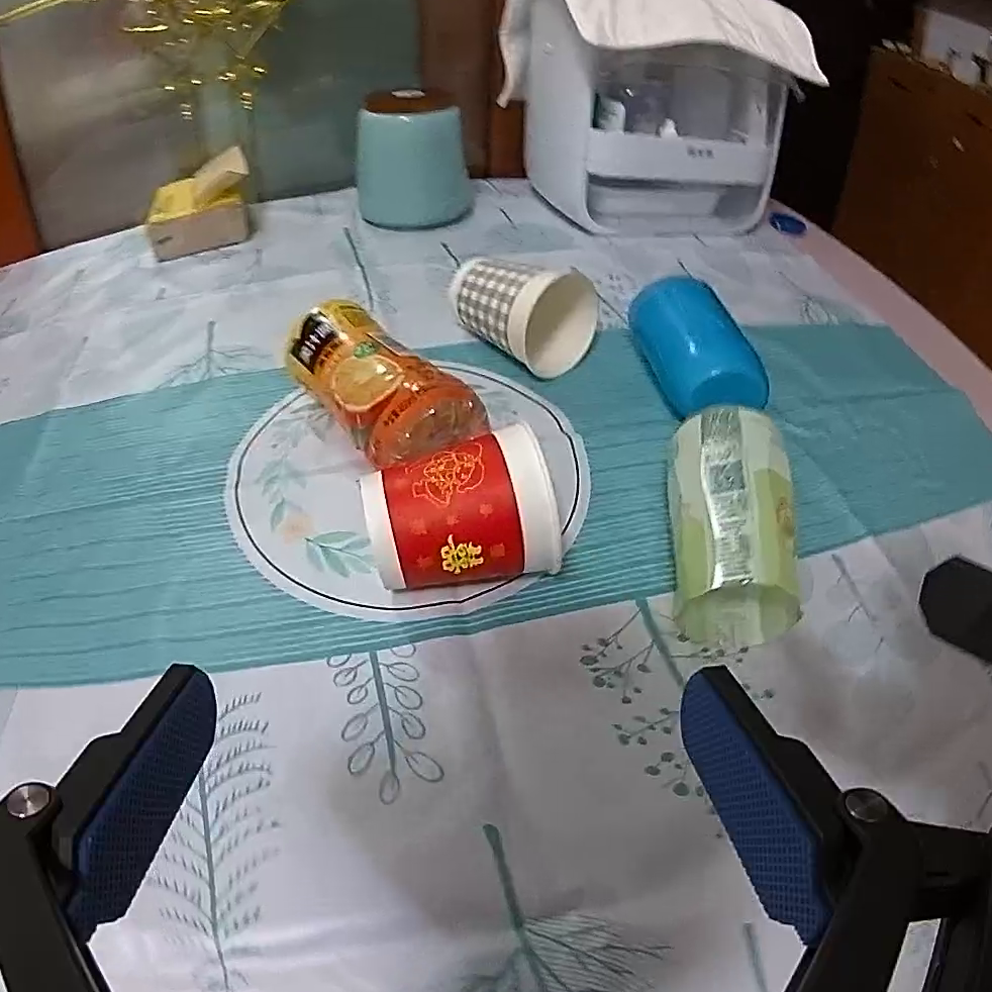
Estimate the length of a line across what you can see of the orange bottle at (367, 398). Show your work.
True span ≈ 5.4 cm
Edge pixels: (339, 425), (416, 355)
Span in the image = √((416 - 339)² + (425 - 355)²) = 104 px
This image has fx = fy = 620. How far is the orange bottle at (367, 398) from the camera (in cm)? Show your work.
Depth = focal length × true span / span in the image = 620 × 5.4 / 104 = 32.2 cm
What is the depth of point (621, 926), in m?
0.182
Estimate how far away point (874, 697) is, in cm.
23.8
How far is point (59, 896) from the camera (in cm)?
5.4
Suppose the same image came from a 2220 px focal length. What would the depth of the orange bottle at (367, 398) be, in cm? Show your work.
Depth = focal length × true span / span in the image = 2220 × 5.4 / 104 = 115.3 cm
